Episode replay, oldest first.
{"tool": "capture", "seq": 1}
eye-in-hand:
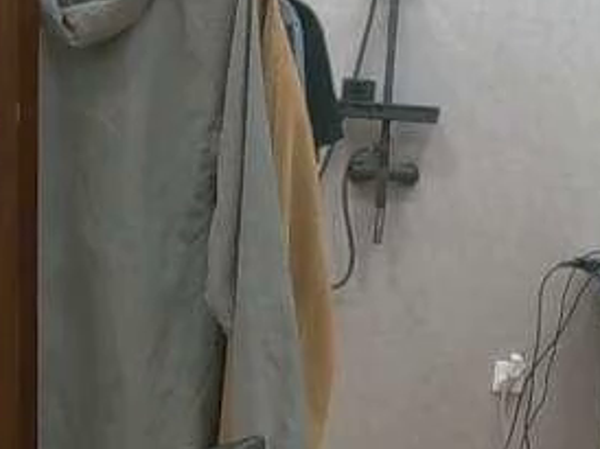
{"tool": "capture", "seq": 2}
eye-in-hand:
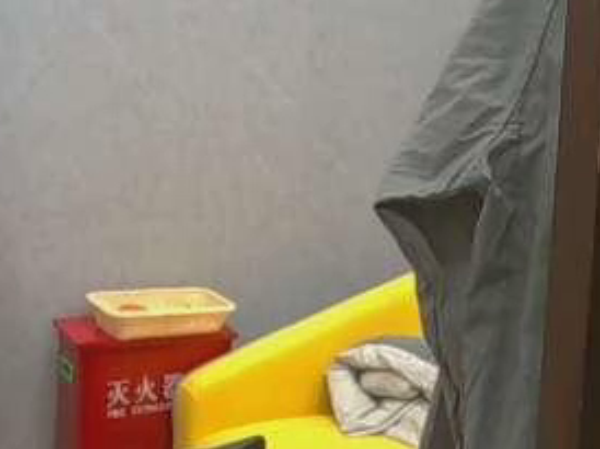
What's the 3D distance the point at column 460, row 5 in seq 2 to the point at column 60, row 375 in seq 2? Best guess: 1.24 m.
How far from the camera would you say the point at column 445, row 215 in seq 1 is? 2.36 m from the camera.
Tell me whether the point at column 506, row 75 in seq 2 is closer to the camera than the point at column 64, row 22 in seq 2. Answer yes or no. yes
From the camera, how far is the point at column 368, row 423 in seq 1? 2.43 m.
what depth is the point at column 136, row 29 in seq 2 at About 1.74 m from the camera.
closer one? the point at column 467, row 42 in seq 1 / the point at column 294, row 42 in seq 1 The nearer one is the point at column 294, row 42 in seq 1.
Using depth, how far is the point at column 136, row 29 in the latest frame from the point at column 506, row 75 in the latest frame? My estimate is 1.30 m.
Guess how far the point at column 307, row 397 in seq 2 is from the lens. Roughly 1.75 m.
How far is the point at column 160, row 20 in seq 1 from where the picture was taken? Maybe 0.93 m.
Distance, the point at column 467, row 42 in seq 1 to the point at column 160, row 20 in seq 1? That's roughly 1.53 m.
